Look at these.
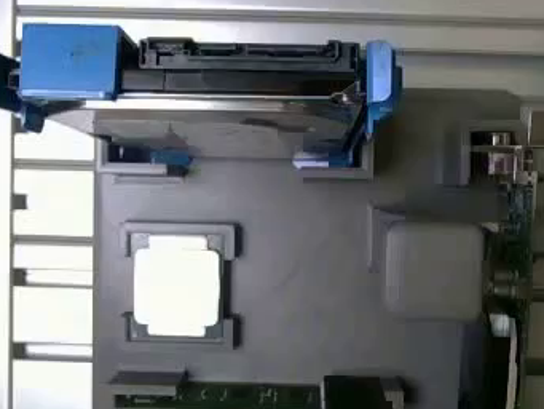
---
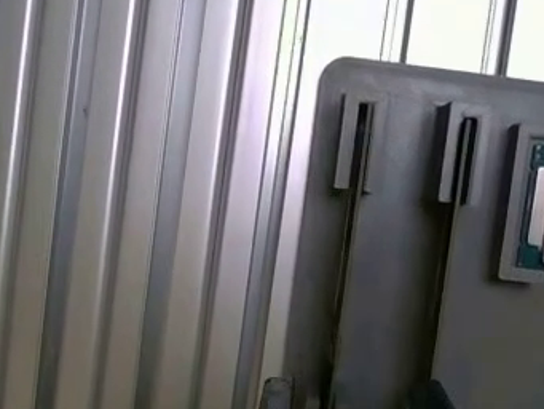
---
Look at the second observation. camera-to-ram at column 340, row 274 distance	0.241m
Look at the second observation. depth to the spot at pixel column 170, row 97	0.250m
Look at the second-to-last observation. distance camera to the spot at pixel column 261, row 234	0.322m
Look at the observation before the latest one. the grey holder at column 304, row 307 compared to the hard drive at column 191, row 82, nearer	the hard drive
